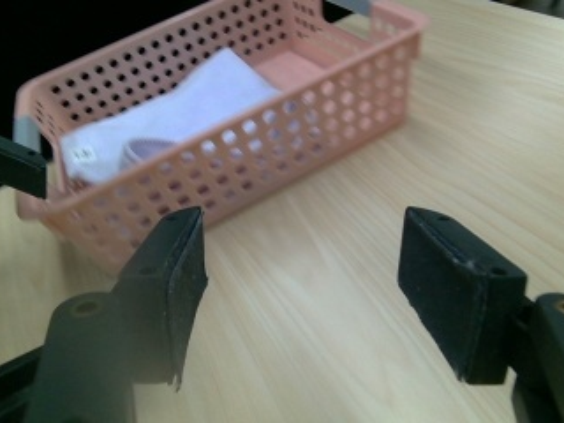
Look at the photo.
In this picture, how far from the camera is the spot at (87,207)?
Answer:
0.226 m.
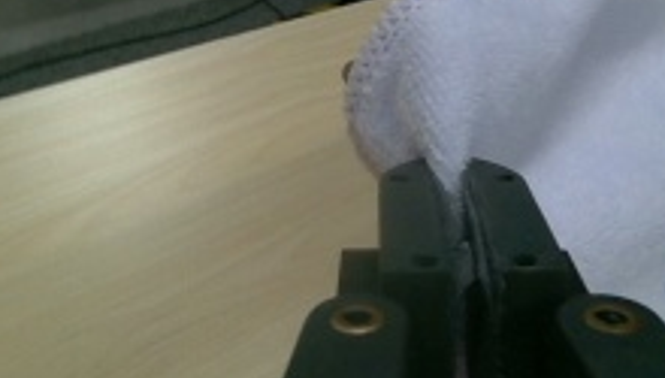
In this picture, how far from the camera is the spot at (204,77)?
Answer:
0.417 m.
